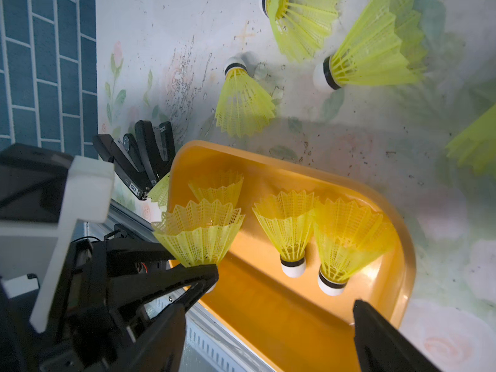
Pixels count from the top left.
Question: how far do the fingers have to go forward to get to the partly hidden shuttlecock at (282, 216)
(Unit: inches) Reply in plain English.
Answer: Only counting the approach direction, the partly hidden shuttlecock at (282, 216) is forward of the fingertip plane by 4.2 in.

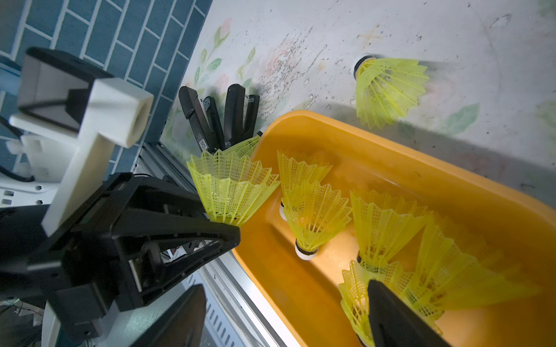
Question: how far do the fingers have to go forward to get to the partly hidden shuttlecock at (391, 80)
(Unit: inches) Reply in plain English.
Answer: Only counting the approach direction, the partly hidden shuttlecock at (391, 80) is forward of the fingertip plane by 6.5 in.

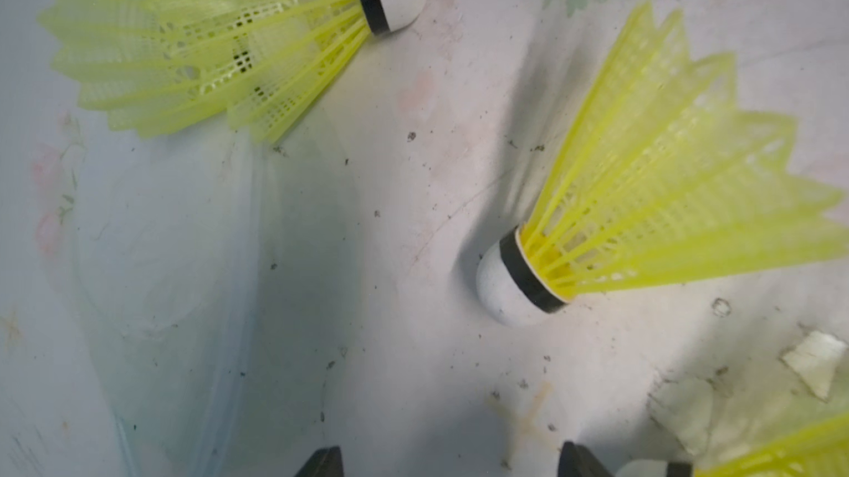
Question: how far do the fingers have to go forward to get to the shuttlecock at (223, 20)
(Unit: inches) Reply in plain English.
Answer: Only counting the approach direction, the shuttlecock at (223, 20) is forward of the fingertip plane by 3.0 in.

